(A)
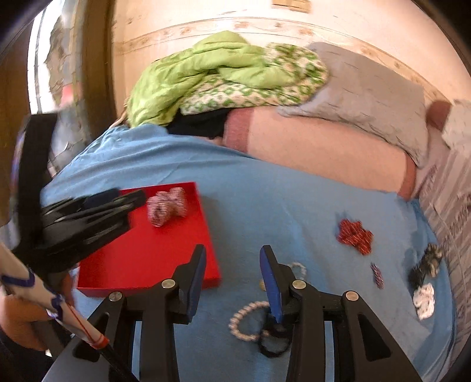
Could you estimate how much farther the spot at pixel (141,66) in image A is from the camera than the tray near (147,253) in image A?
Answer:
19.3 inches.
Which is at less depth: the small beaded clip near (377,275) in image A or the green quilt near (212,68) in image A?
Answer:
The small beaded clip.
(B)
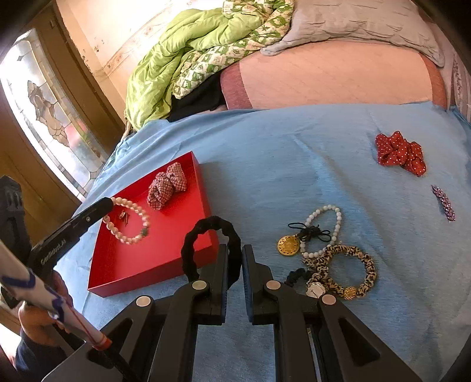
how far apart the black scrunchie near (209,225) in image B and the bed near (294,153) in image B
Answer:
8.6 inches.
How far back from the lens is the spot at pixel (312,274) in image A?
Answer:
11.0 inches.
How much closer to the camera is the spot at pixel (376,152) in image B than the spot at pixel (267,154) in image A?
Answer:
14.9 inches.
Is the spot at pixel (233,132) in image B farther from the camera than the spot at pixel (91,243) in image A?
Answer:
Yes.
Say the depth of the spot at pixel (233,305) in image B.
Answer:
6.5 inches.
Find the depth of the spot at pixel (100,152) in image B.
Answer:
35.5 inches.
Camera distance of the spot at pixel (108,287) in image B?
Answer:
7.8 inches.
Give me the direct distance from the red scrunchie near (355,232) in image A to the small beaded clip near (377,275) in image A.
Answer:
4.4 inches.
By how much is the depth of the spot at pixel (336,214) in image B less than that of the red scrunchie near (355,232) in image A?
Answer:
5.1 inches.
